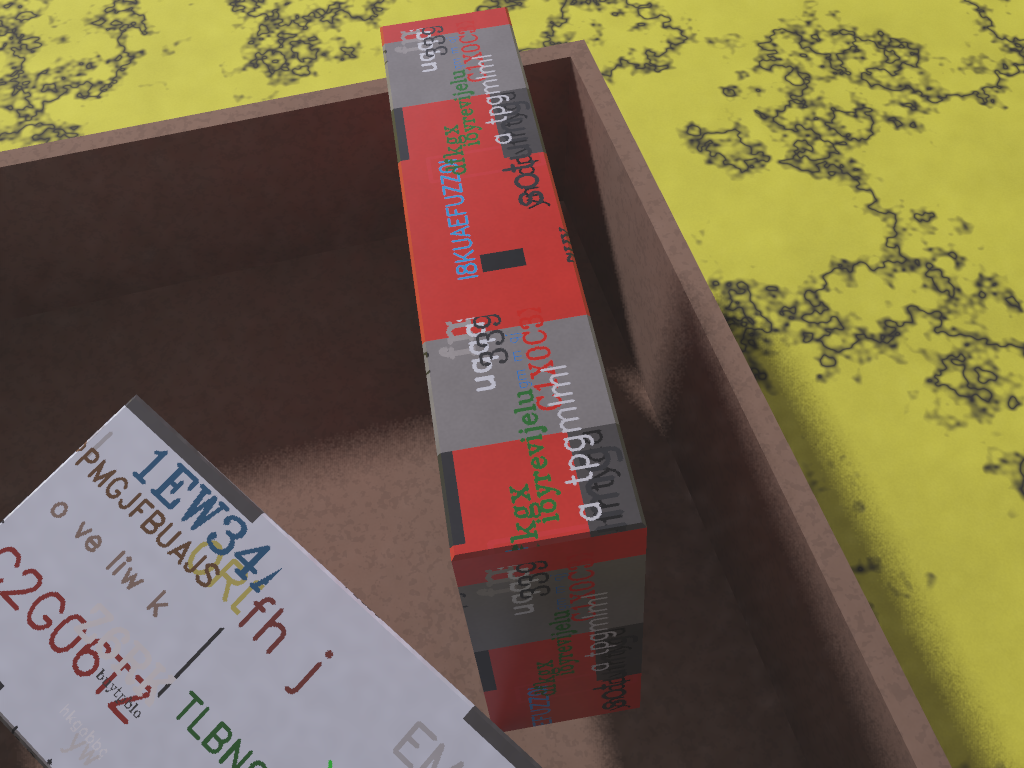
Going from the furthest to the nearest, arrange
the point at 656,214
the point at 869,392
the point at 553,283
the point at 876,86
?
the point at 876,86 → the point at 869,392 → the point at 656,214 → the point at 553,283

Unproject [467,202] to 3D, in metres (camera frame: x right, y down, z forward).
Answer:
(-0.011, -0.044, 0.262)

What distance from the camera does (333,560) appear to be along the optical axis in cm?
35.2

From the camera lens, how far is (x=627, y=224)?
14.29 inches

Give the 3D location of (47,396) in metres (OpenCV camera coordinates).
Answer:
(-0.166, 0.004, 0.389)

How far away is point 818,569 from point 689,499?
9.3 centimetres

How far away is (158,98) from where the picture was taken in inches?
18.98

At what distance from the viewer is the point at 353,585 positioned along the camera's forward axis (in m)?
0.347

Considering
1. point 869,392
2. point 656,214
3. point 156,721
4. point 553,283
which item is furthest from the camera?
point 869,392

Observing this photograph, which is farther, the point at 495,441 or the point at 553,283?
the point at 553,283

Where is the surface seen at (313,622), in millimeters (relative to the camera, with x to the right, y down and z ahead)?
(-40, 48, 220)

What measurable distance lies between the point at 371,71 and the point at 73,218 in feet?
0.547

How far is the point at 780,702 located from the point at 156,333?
0.833ft

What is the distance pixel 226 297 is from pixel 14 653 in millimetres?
214

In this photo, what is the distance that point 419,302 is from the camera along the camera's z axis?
0.799 feet

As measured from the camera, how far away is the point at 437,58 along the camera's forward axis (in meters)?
0.300

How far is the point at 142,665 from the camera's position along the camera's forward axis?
0.715 feet

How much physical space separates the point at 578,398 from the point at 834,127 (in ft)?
0.981

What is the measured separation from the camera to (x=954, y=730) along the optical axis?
12.72 inches

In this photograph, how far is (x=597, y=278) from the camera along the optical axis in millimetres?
418

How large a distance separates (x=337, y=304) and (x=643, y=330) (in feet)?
0.388
